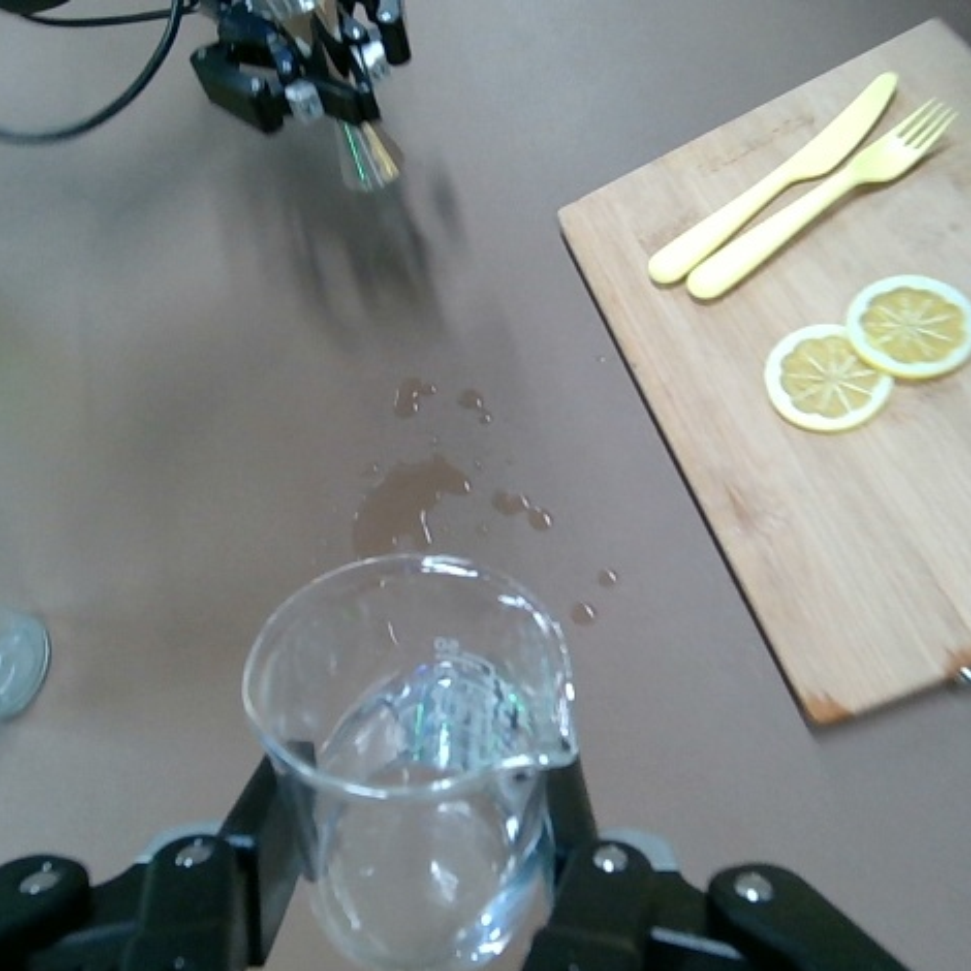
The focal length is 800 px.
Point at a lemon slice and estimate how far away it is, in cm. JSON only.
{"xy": [821, 387], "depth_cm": 38.7}
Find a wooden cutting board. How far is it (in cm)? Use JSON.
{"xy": [899, 548], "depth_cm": 35.2}
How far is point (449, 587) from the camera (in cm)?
21.7
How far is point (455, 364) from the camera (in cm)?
49.4
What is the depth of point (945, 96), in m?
0.427
